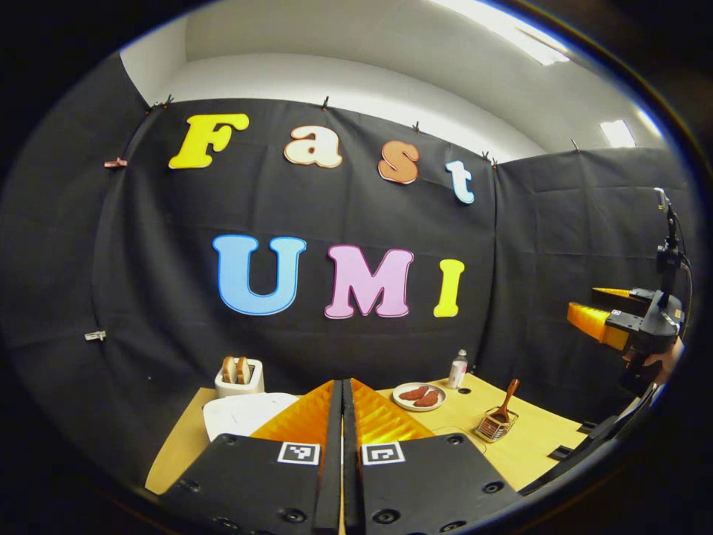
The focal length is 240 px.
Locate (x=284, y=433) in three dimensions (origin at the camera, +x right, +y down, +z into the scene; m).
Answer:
(-0.028, 0.079, 0.073)

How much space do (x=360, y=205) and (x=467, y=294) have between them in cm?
71.3

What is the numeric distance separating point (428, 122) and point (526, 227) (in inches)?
33.04

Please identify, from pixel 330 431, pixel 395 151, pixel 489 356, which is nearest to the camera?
pixel 330 431

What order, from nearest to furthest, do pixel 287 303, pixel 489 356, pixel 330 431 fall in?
pixel 330 431, pixel 287 303, pixel 489 356

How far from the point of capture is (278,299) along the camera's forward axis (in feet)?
2.594

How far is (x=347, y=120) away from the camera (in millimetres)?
862

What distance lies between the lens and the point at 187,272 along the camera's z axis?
0.673m

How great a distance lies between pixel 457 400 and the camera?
718mm

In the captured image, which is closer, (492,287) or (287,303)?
(287,303)

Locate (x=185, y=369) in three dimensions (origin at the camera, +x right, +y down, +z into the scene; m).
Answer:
(-0.648, 0.446, 0.654)

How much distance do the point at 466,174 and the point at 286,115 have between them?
93.8 centimetres

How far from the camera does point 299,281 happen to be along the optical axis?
0.816 meters

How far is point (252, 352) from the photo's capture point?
752 mm

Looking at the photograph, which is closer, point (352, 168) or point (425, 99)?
point (352, 168)

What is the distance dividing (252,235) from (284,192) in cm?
21.2

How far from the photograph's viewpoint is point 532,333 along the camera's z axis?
3.070ft

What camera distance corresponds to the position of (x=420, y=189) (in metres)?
0.991

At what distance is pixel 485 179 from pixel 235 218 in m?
1.325

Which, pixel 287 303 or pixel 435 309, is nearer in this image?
pixel 287 303

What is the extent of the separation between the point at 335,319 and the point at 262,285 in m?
0.302

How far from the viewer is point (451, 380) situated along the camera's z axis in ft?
2.686

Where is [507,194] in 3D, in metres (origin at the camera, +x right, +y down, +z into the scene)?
(0.882, -0.479, 1.112)
